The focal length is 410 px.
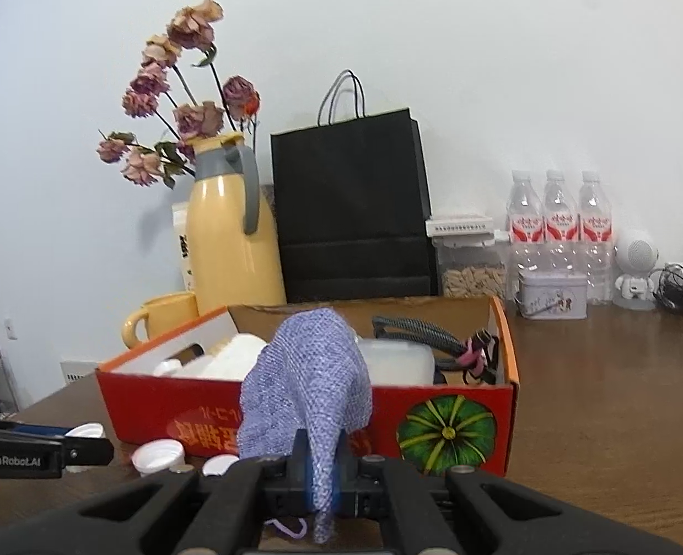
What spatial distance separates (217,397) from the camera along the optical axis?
0.258m

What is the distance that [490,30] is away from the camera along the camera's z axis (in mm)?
613

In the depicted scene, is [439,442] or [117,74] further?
[117,74]

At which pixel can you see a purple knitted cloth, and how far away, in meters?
[313, 380], 0.119 meters

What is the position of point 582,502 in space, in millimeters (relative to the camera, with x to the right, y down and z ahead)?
(147, 125, 185)

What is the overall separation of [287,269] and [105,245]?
2.048 ft

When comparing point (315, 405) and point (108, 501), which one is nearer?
point (108, 501)

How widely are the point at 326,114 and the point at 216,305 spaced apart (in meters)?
0.416

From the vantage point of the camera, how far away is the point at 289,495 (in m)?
0.084

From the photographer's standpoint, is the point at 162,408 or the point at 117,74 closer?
the point at 162,408

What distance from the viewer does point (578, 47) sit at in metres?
0.565

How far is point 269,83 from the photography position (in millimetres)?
763

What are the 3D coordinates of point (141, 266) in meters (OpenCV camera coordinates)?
(-0.504, -0.041, 0.956)

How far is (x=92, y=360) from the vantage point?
1092 millimetres

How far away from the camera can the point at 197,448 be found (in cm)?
27.8

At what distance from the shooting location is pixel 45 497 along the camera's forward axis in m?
0.222

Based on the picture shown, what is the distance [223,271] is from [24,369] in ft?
4.471

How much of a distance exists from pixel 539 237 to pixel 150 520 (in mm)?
671
